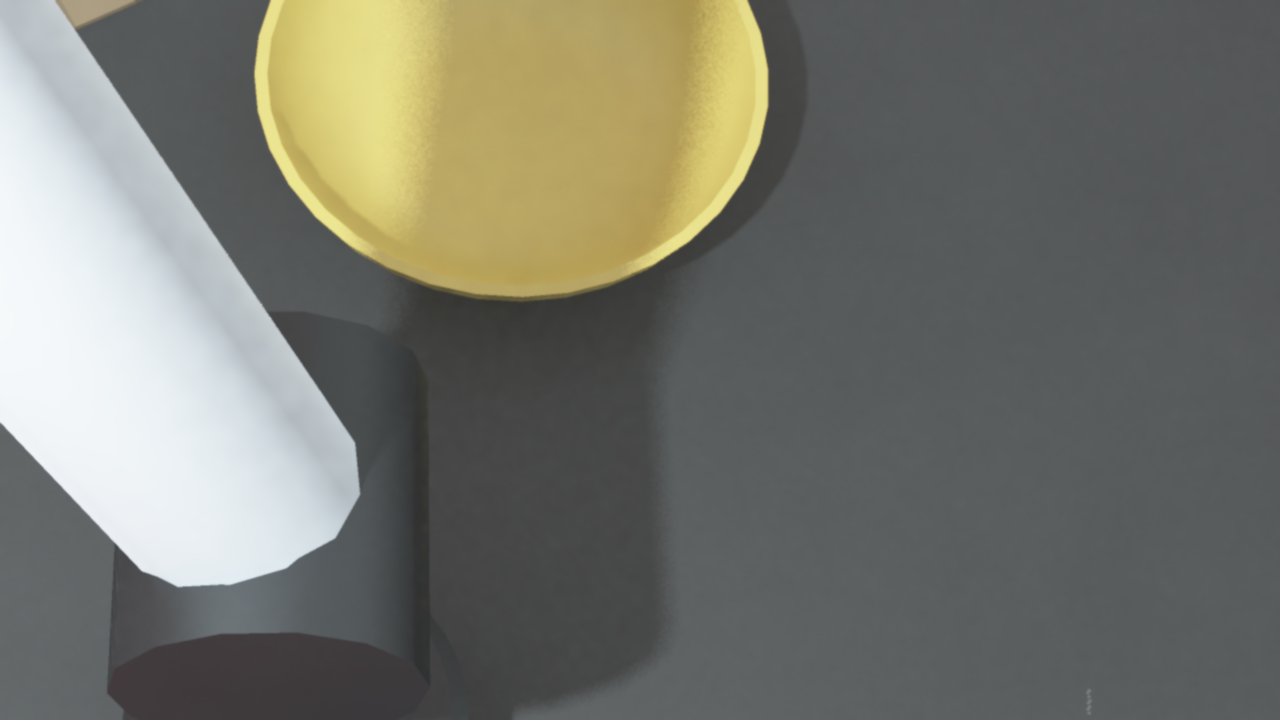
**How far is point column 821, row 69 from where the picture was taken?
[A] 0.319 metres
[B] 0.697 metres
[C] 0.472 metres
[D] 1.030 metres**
B

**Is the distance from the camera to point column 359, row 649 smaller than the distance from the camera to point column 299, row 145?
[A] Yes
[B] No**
A

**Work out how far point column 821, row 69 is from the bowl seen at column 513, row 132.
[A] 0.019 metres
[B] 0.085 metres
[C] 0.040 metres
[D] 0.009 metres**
B

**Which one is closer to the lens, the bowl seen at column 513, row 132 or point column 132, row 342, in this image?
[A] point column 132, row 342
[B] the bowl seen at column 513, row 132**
A

